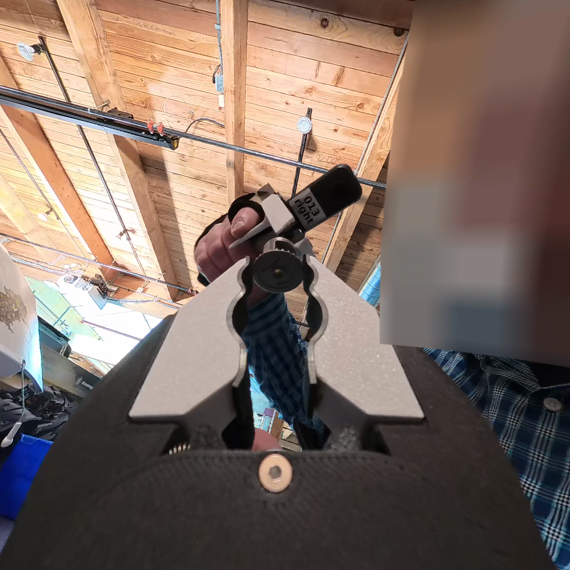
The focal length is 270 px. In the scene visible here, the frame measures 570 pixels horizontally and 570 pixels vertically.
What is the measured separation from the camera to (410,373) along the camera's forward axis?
7.3cm

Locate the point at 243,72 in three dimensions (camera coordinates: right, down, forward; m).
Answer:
(-0.331, -1.680, 2.132)

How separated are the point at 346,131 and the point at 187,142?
1591 millimetres

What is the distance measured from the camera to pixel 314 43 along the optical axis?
195.5 cm

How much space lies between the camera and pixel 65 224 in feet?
14.208

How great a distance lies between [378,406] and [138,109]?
11.178ft

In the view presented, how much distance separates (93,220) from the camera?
4.083m

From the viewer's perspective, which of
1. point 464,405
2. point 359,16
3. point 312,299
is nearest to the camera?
point 464,405

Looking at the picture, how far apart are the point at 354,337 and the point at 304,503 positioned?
0.048 m

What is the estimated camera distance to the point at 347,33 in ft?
6.161

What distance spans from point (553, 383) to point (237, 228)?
0.298 m

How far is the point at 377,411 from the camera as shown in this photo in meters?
0.064

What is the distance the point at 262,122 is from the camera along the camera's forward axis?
244.1 cm

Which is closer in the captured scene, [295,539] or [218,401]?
[295,539]

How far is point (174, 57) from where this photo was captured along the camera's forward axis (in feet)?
7.238

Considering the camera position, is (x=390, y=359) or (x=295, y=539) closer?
(x=295, y=539)

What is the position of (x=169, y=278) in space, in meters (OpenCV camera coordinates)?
(-2.004, -0.099, 4.565)

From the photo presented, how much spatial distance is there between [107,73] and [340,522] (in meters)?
3.351

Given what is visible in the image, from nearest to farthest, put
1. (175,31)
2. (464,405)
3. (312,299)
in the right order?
1. (464,405)
2. (312,299)
3. (175,31)

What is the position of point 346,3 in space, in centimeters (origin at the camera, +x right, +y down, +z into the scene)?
(39.7, -182.6, 177.6)

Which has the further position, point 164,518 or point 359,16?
point 359,16

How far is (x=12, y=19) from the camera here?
227.7 cm

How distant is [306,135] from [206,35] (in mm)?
1043
